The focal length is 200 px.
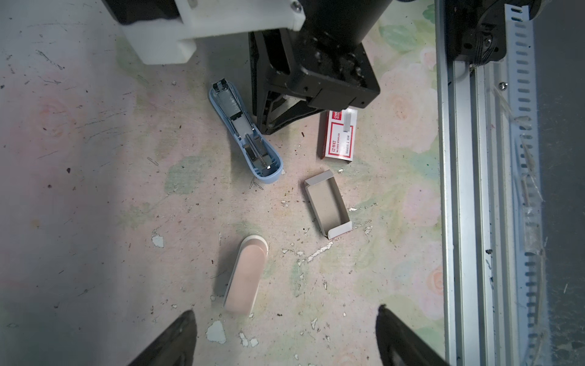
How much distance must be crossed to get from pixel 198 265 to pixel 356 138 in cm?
20.5

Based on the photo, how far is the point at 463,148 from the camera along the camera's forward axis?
24.3 centimetres

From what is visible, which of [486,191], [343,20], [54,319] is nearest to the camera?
[343,20]

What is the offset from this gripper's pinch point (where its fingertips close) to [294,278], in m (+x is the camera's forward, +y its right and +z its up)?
(0.117, 0.011, -0.025)

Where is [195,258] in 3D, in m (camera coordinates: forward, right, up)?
(0.200, -0.087, -0.054)

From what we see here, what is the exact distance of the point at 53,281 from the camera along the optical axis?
18.4 centimetres

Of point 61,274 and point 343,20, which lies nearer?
point 343,20

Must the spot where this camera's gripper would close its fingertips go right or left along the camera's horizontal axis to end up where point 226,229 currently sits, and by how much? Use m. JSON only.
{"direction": "left", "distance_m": 0.057}

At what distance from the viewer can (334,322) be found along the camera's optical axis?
0.214 metres

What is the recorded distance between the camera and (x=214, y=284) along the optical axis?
0.201 metres

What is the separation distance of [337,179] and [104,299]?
249 mm

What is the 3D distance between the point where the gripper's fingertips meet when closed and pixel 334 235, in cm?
12.3

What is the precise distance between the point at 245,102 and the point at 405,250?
230 millimetres

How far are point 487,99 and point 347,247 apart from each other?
0.241 metres

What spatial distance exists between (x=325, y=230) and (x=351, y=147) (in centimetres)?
8.5

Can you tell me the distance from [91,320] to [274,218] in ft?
0.616

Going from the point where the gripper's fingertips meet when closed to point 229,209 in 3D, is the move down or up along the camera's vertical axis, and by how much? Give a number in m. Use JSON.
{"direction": "up", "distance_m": 0.041}

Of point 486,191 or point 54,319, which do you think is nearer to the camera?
point 54,319

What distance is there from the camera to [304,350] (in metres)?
0.209

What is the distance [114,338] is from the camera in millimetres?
188

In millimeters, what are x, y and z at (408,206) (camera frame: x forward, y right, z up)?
(231, 140, -8)

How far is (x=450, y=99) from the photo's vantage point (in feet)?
0.802

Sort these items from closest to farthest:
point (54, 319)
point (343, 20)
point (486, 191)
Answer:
point (343, 20)
point (54, 319)
point (486, 191)

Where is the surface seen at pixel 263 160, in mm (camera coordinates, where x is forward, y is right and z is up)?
(195, -20, 34)

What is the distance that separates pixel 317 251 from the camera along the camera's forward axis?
0.706 ft

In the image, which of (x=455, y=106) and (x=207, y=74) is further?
(x=455, y=106)

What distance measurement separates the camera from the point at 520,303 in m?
0.241
